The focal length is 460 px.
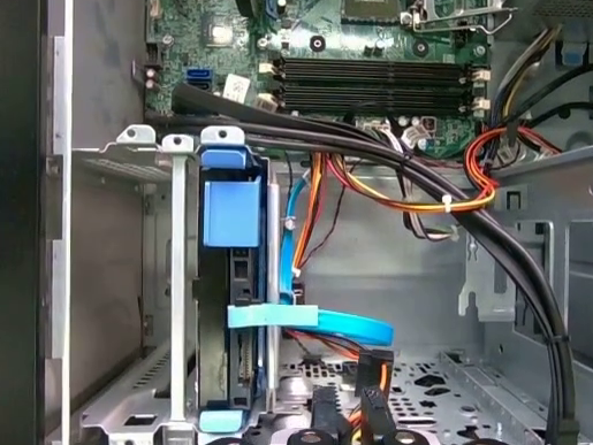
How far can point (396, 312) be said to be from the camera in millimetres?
342

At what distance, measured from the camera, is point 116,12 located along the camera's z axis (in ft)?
0.911

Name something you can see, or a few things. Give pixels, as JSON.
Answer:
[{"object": "cable connector", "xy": [371, 370]}]

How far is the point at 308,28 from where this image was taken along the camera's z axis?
1.067 feet

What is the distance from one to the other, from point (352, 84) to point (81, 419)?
25.7 cm

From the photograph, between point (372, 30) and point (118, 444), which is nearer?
point (118, 444)

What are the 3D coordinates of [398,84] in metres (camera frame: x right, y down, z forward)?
(0.073, -0.098, 0.321)

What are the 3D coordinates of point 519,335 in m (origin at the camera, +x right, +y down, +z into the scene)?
(0.141, 0.071, 0.278)

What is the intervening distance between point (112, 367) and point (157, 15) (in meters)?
0.235

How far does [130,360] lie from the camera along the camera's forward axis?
0.984ft

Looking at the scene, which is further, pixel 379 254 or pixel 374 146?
pixel 379 254

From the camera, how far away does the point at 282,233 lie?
0.265m

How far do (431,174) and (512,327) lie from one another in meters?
0.119

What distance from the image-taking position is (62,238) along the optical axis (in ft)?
0.572

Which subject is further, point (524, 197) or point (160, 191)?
point (160, 191)

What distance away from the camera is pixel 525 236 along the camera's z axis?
267mm

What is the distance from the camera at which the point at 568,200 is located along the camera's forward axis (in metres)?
0.227

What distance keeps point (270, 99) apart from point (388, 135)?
82 mm
